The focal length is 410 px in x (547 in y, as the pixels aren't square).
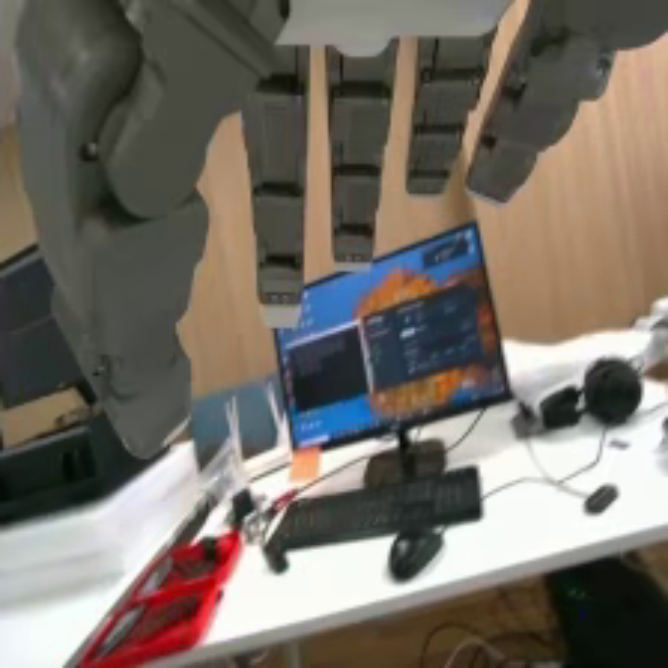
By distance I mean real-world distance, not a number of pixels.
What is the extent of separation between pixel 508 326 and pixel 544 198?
58.2 cm

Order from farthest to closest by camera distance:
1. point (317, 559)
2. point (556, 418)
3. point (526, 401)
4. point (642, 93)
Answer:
point (642, 93) > point (526, 401) > point (556, 418) > point (317, 559)

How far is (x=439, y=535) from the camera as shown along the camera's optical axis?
0.688 meters

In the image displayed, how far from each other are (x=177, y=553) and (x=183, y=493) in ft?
1.068

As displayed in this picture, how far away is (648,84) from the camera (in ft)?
7.453

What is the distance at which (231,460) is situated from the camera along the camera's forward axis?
1.098 meters

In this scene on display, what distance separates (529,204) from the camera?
2.319 m

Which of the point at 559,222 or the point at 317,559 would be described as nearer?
the point at 317,559

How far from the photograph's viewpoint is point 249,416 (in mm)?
2544

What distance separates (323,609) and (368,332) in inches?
19.77

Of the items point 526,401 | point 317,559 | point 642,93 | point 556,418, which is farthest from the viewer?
point 642,93

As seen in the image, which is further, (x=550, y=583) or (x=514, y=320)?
(x=514, y=320)

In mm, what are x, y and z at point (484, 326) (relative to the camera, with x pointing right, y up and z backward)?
(335, 10, -935)

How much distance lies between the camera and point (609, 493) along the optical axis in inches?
25.93

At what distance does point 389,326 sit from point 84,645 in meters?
0.790

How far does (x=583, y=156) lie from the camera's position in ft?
7.499

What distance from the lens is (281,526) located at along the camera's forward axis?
908 mm

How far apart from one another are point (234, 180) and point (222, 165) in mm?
112

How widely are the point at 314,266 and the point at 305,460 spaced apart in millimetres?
1789

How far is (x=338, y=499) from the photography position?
3.057 feet

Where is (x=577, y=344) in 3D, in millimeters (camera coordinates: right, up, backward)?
(598, -22, -1019)

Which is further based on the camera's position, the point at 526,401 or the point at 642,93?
the point at 642,93

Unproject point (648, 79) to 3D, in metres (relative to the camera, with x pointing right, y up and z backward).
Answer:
(1.735, 1.070, -2.271)
